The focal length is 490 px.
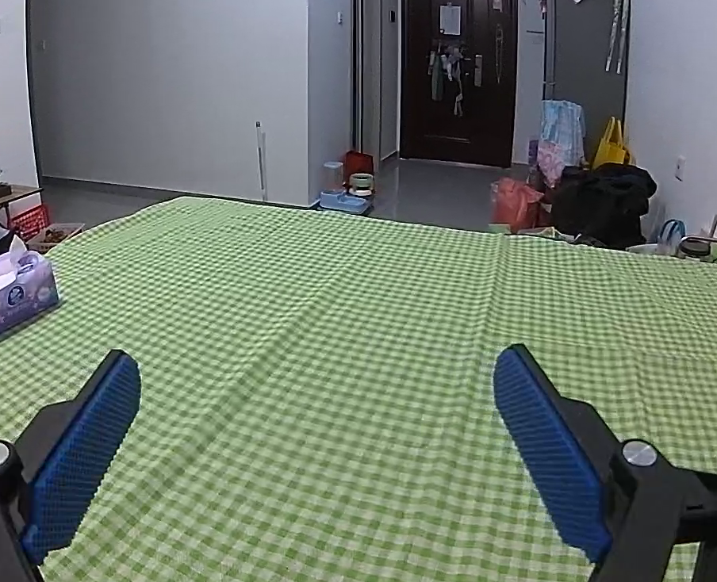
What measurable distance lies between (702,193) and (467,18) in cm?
369.3

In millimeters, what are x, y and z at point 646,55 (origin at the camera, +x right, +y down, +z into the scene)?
(1636, -1215, 2124)

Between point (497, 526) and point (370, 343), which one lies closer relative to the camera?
point (497, 526)

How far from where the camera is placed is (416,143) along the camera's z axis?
4.95 meters

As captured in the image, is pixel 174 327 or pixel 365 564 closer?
pixel 365 564

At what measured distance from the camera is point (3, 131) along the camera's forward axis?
2.14m

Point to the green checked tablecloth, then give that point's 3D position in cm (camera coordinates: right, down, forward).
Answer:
(320,307), at (-4.4, 1.9, 57.6)

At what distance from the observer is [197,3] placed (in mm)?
2724

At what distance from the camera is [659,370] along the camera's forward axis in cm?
45.3

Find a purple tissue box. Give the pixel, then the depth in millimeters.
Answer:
[1, 296], 450 millimeters

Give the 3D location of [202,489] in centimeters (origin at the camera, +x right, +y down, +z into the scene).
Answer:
(-10.9, 14.8, 32.2)

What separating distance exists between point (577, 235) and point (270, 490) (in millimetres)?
1911

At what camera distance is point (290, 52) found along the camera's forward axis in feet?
8.93

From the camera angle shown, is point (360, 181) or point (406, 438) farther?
point (360, 181)

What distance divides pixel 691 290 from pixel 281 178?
278.3 cm

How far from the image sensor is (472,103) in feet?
15.11

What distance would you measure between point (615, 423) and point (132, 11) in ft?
12.39

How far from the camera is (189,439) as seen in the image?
361mm

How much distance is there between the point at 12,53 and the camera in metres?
2.03
